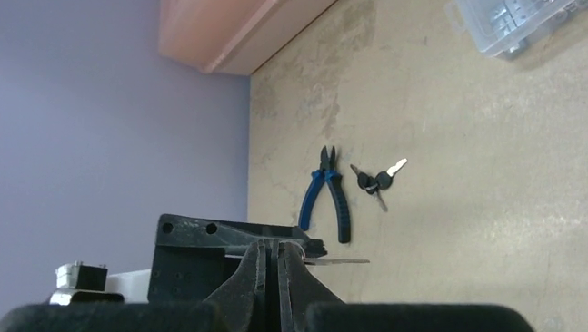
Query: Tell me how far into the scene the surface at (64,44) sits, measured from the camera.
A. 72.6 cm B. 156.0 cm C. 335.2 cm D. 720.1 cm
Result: A
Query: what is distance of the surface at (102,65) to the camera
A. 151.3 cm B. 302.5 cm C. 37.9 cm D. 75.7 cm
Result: D
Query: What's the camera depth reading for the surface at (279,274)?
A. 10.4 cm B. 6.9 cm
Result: A
